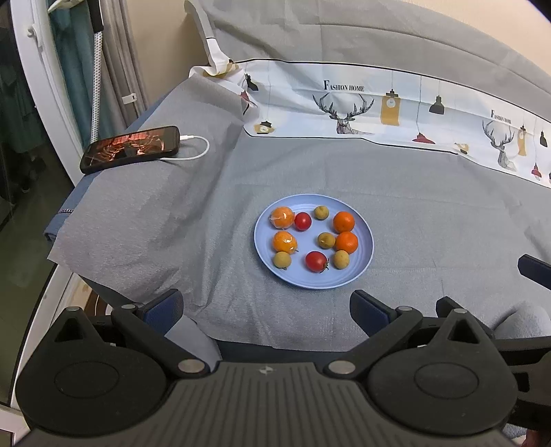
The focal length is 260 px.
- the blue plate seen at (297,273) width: 193mm.
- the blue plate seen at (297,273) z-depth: 377mm.
